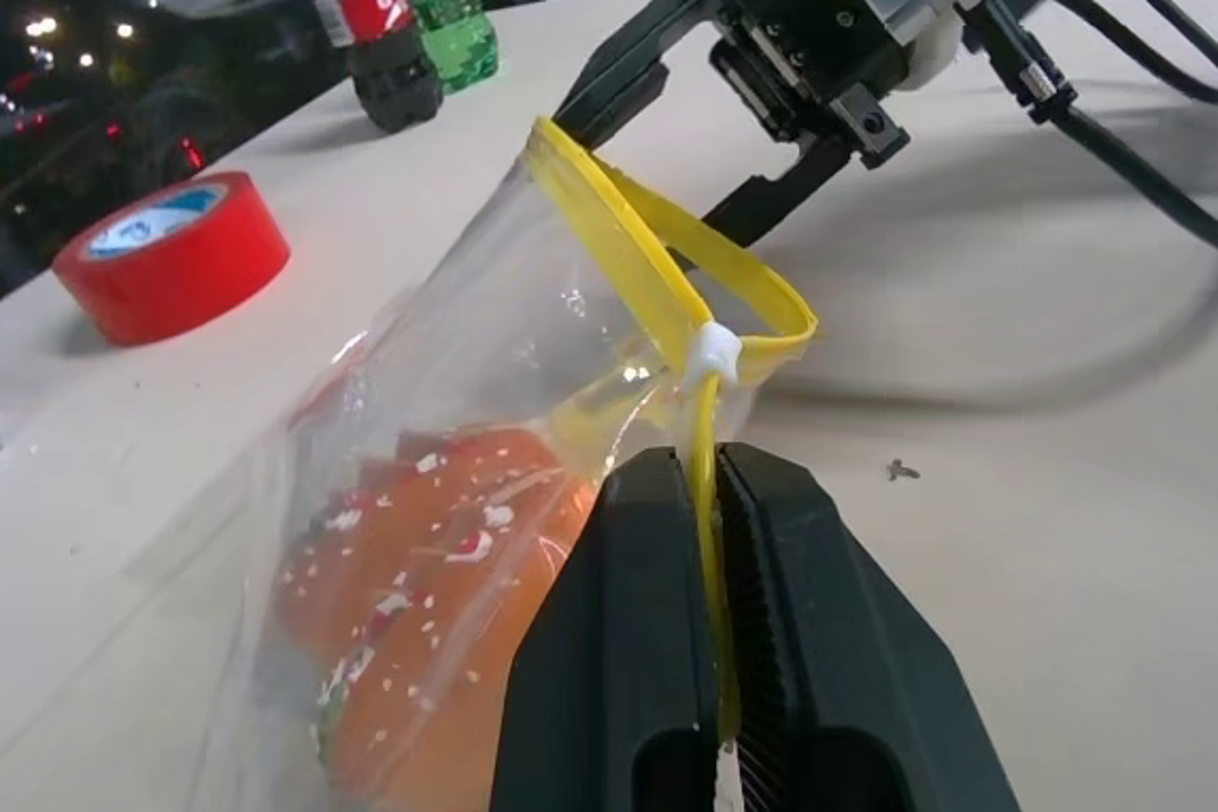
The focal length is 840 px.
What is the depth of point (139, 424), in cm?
35.4
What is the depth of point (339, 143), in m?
0.60
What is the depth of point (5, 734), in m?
0.23
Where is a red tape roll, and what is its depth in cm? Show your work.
Pixel: (171, 258)
Opposite edges: (84, 309), (268, 208)
Size in the image = √((268 - 84)² + (309 - 208)²) = 210 px
Actual size ≈ 10.4 cm
Depth = focal length · actual size / size in the image = 840 · 10.4 / 210 = 41.6 cm
